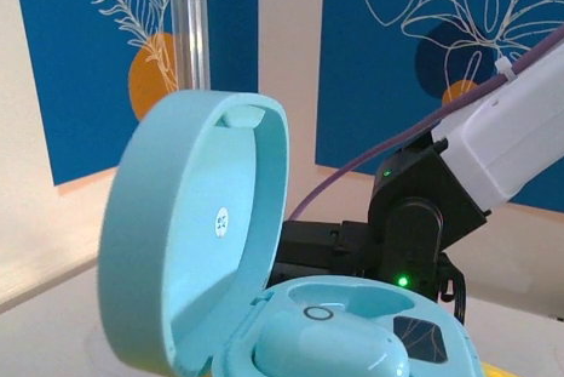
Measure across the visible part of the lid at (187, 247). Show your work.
Physical size ≈ 5.0 cm
Edges: (162, 374), (218, 92)
Size in the image = √((218 − 162)² + (374 − 92)²) = 288 px
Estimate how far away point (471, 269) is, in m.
0.755
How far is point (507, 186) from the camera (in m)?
0.281
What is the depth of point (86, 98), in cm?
65.7
